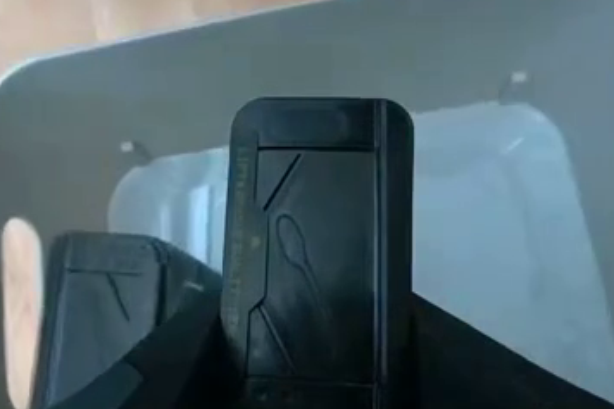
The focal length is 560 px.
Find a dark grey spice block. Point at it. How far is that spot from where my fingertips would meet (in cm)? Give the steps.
Where the fingertips would meet: pixel (306, 319), depth ≈ 11.0 cm
Dark grey spice block: pixel (319, 268), depth ≈ 8.6 cm
Ahead = object depth - fingertip depth = 8.6 - 11.0 = -2.4 cm
Right of the fingertips ≈ 0.0 cm
Down from the fingertips ≈ -1.2 cm
Distance = √(ahead² + right² + down²) = √((-2.4)² + 0.0² + (-1.2)²) = 2.7 cm
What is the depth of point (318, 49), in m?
0.173
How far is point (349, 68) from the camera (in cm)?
18.5
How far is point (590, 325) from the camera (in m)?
0.194
